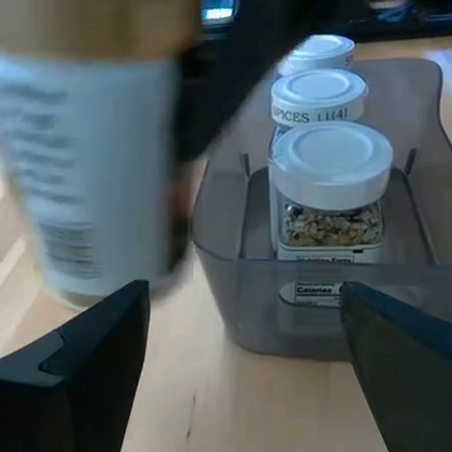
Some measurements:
Lateral offset, tool tip to the white lid at pixel x=334, y=156?
Answer: 4.2 cm right
Is the white-lidded jar at pixel x=325, y=50 to the gripper's left or to its right?
Answer: Right
the move, not forward, that aims the claw at the tan-lidded jar at pixel x=72, y=67?
Answer: 3.5 cm left, then 5.8 cm up
